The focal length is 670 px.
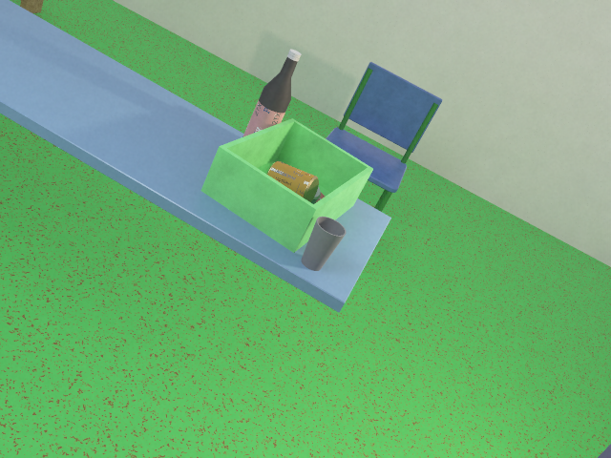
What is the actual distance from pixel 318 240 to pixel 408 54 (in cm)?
366.9

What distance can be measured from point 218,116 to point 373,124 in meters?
1.15

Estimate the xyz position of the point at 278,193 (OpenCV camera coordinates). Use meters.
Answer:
(-0.059, -0.077, 1.439)

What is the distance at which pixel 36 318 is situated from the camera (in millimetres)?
2233

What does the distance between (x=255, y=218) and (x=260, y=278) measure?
1.50 metres

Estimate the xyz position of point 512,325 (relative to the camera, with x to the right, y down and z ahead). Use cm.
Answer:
(111.3, 52.2, 359.1)

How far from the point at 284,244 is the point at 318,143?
40.2cm

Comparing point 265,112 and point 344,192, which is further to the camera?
point 265,112

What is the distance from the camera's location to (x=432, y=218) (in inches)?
170.78

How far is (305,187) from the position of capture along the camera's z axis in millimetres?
1528

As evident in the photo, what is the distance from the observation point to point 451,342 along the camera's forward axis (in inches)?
125.98

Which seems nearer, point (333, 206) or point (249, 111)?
point (333, 206)

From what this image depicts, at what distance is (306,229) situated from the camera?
4.751 feet

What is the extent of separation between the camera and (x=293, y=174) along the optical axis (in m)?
1.54

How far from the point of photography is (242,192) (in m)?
1.48

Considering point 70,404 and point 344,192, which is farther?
point 70,404

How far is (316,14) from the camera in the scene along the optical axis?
190.00 inches

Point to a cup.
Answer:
(322, 242)
